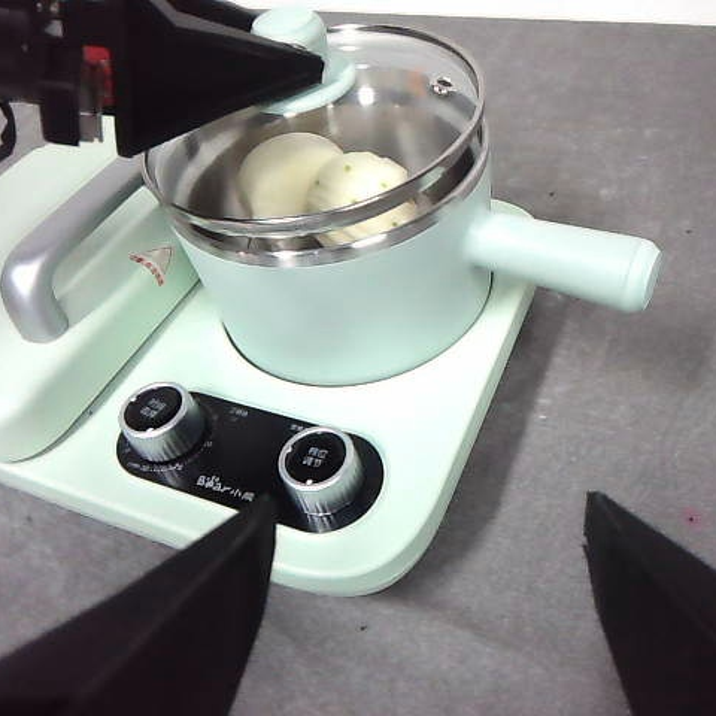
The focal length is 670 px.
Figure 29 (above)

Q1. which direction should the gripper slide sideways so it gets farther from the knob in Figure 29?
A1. Right

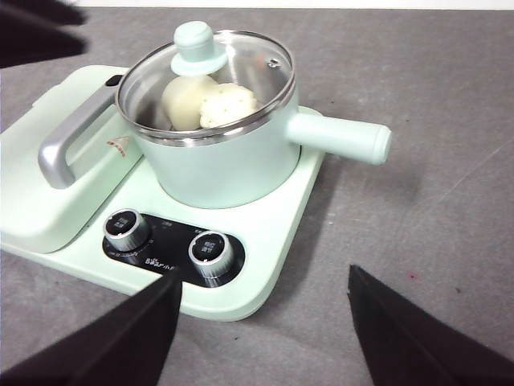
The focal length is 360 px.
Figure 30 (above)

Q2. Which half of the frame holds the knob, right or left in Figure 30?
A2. Left

